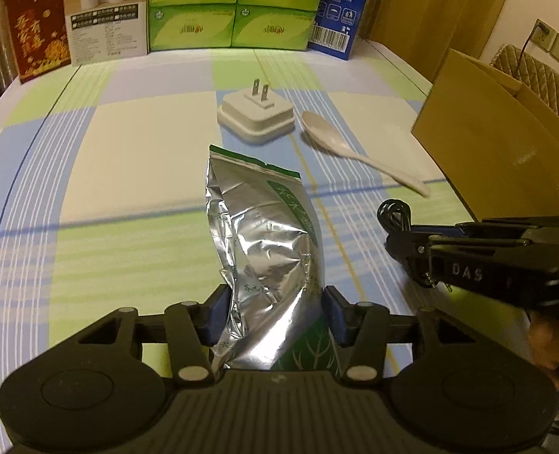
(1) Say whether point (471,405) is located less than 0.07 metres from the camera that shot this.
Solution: Yep.
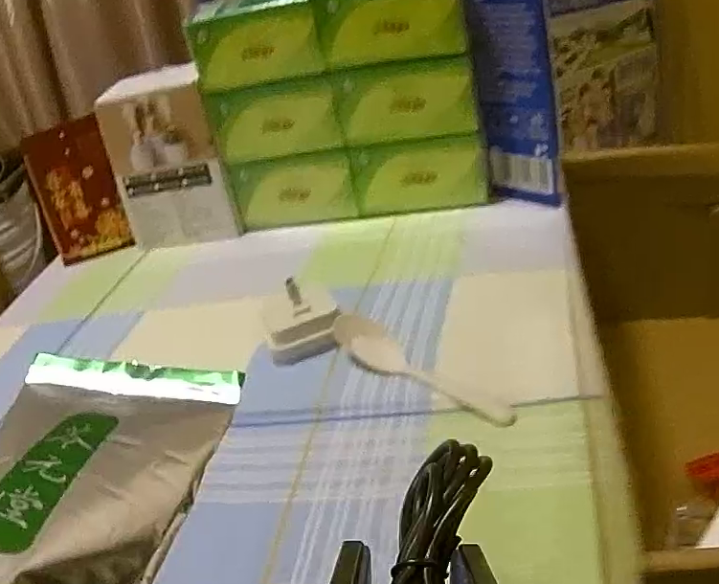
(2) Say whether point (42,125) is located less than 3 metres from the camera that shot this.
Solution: Yep.
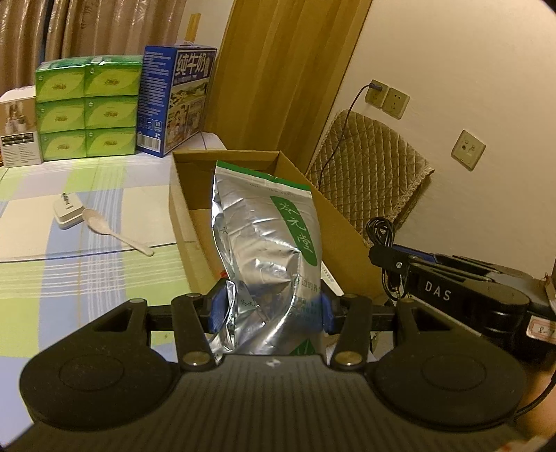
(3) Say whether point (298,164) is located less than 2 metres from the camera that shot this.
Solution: Yep.
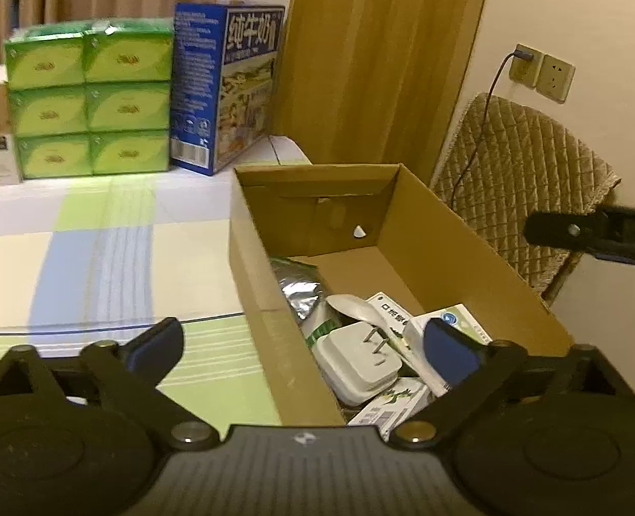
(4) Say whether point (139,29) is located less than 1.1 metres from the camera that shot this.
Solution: Yep.
